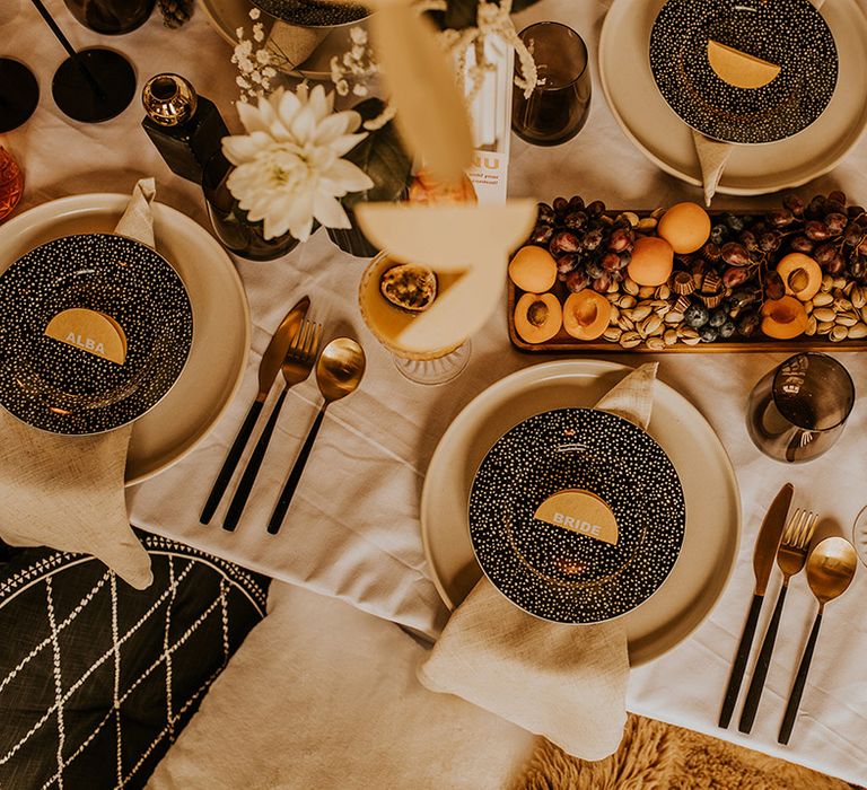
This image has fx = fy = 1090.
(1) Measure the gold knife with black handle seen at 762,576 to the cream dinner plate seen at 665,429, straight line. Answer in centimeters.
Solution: Around 15.7 centimeters.
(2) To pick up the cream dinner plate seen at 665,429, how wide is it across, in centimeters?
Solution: I'd put it at 28.5 centimeters.
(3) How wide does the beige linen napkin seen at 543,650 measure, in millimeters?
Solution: Just about 161 millimeters.
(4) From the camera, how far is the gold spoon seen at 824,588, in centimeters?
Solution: I'd estimate 97.3 centimeters.
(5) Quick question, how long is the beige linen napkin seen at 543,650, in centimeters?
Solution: Estimated 33.0 centimeters.
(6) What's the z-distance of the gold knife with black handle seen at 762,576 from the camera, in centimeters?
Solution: Roughly 97.7 centimeters from the viewpoint.
